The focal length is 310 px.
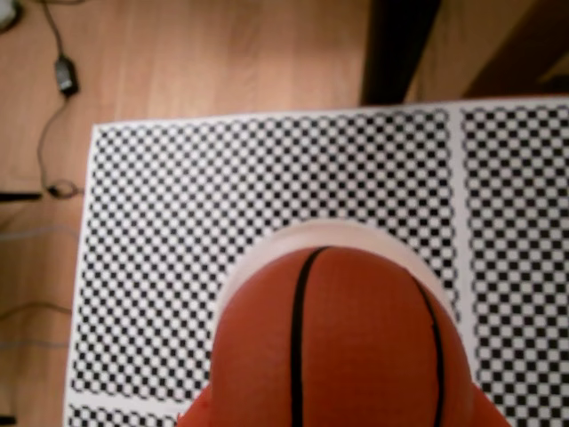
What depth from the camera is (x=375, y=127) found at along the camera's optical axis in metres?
0.21

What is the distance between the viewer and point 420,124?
20.9 cm

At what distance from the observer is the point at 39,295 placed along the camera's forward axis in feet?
2.90

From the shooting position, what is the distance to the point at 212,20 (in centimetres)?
94.1

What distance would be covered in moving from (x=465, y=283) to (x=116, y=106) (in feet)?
3.47

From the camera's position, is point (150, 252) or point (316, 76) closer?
point (150, 252)

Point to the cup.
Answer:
(266, 253)

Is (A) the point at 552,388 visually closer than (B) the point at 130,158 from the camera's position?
Yes

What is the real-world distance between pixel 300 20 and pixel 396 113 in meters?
0.86

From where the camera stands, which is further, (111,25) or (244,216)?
(111,25)

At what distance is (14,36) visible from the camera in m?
1.05

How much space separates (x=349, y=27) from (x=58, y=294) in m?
1.13

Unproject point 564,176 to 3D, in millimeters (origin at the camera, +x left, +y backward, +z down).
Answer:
(-177, -191, -26)

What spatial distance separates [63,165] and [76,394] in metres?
0.93

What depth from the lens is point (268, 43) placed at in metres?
0.92

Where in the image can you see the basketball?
[342,342]

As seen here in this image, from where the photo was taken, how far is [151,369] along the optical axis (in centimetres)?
21.7

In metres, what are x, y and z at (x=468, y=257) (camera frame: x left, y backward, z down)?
(-0.116, -0.194, 0.025)

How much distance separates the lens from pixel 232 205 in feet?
0.73
